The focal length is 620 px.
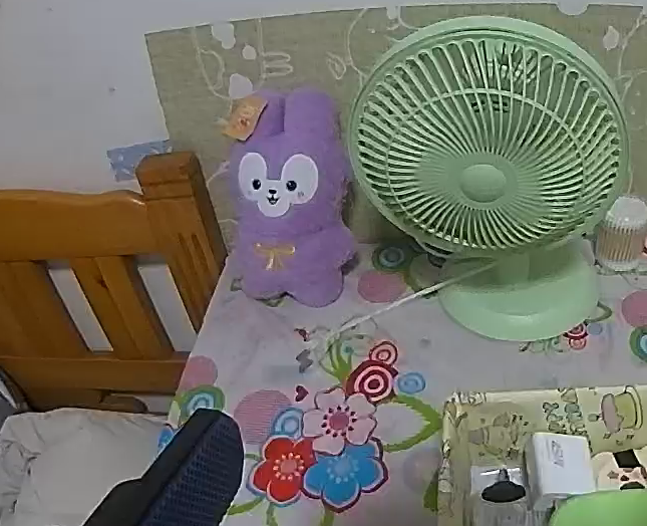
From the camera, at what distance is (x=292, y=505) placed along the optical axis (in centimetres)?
49.5

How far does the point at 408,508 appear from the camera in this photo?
47.3 centimetres

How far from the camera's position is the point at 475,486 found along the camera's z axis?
18.08 inches

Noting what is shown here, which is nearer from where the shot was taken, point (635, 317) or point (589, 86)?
point (589, 86)

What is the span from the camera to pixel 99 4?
619 millimetres

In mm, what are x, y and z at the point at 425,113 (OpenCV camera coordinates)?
(69, -104, 418)

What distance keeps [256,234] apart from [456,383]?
25.8 centimetres

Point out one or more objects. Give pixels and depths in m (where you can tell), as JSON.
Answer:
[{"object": "small clear bottle", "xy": [503, 516]}, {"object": "purple plush rabbit", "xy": [287, 205], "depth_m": 0.632}, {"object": "white charger", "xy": [560, 463], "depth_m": 0.406}, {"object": "cotton-swab jar", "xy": [625, 235], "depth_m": 0.607}, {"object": "green desk fan", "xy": [493, 180], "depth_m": 0.433}]

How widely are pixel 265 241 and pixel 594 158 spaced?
355 millimetres

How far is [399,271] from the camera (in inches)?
27.80

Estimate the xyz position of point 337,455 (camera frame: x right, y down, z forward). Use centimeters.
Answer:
(0.7, 16.8, 52.8)

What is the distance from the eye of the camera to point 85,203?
746mm

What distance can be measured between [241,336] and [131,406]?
1.395 feet

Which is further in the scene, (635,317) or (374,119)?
(635,317)

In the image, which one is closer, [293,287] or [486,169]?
[486,169]

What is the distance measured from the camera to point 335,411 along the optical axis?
0.566 metres

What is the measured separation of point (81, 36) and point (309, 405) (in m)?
0.478

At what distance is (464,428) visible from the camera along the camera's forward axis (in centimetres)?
44.1
